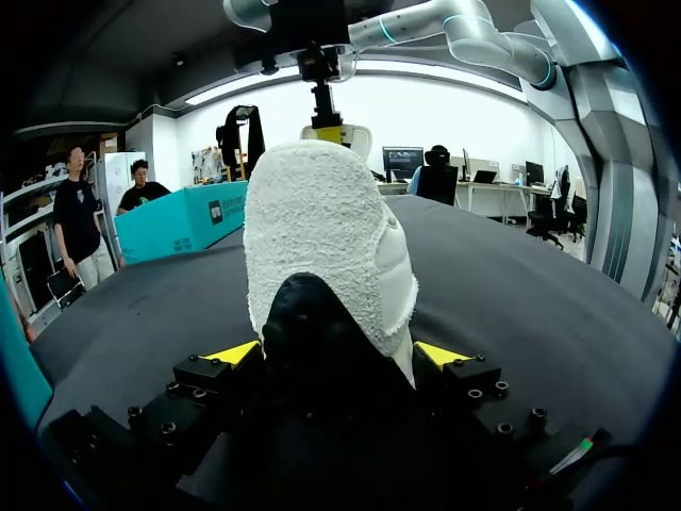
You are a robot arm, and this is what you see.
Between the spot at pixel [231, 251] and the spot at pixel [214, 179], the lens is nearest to the spot at pixel [231, 251].
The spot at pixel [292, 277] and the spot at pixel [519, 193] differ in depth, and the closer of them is the spot at pixel [292, 277].
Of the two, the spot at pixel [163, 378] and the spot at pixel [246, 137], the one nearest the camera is the spot at pixel [163, 378].
